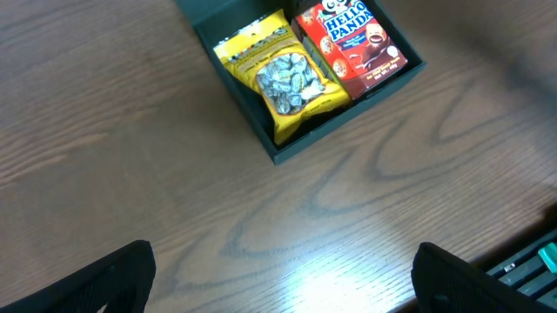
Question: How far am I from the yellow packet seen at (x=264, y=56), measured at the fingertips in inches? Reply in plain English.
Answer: Straight-line range from the fingertips to the yellow packet: 12.1 in.

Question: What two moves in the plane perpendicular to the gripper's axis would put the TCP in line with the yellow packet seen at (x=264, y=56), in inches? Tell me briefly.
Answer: It's 0.8 in to the left and 1.1 in up.

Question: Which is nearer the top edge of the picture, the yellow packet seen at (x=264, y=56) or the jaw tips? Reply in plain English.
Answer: The yellow packet seen at (x=264, y=56) is nearer the top of the picture than the jaw tips.

